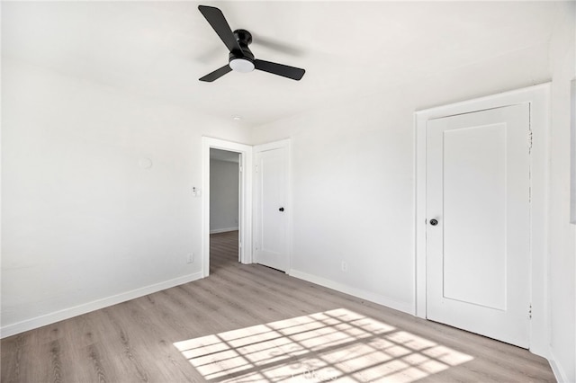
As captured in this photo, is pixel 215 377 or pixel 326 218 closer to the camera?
pixel 215 377

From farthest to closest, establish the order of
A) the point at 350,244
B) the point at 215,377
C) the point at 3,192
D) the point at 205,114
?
the point at 205,114 → the point at 350,244 → the point at 3,192 → the point at 215,377

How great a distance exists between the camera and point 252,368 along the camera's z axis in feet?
5.93

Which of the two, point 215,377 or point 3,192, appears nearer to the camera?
point 215,377

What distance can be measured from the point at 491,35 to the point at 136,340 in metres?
3.83

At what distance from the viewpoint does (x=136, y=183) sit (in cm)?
305

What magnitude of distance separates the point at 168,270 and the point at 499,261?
12.2 ft

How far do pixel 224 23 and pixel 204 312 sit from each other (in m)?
2.65

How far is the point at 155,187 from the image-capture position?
3.22m

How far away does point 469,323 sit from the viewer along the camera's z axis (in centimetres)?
228

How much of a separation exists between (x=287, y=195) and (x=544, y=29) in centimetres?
311

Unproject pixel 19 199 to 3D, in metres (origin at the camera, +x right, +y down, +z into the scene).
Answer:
(-2.46, 0.07, 2.24)

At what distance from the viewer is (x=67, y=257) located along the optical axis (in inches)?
99.7

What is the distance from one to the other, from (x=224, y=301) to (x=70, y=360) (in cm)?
137

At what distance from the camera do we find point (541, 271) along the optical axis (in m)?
1.95

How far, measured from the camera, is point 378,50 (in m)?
2.09

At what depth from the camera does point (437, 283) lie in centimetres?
245

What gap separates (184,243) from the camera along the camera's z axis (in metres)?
3.52

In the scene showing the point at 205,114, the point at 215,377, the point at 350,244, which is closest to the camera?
the point at 215,377

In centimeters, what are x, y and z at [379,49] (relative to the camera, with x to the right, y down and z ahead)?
(77, -120, 207)

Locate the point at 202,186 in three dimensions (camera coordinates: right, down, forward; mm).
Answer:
(-1289, -75, 3717)

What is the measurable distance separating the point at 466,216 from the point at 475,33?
1518 millimetres

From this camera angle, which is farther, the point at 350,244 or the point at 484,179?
the point at 350,244
